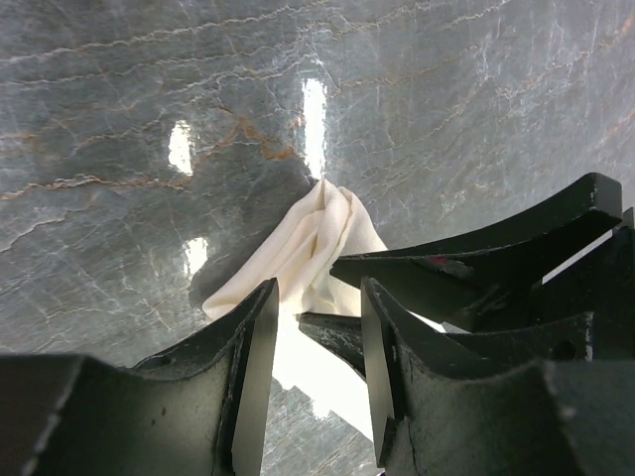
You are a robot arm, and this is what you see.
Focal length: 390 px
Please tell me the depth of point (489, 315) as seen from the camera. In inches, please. Roughly 6.9 inches.
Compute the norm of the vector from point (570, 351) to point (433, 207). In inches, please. Roughly 6.7 inches.
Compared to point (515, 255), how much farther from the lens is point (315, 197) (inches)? Roughly 2.0 inches.
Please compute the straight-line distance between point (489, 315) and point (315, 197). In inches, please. Roughly 3.9 inches.
